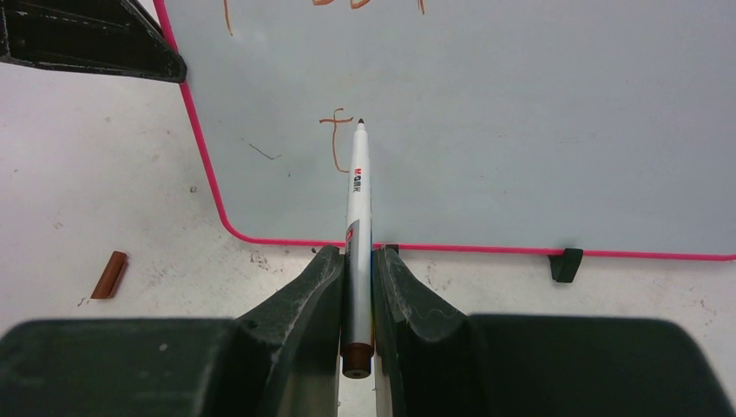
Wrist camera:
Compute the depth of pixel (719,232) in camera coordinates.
Somewhere near 10.8 in.

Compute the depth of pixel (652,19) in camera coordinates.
Somewhere near 7.6 in.

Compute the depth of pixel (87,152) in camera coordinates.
Somewhere near 14.9 in.

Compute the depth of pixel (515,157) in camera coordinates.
Somewhere near 9.8 in.

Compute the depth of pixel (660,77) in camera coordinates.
Somewhere near 8.3 in.

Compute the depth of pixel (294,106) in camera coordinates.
Somewhere near 9.4 in.

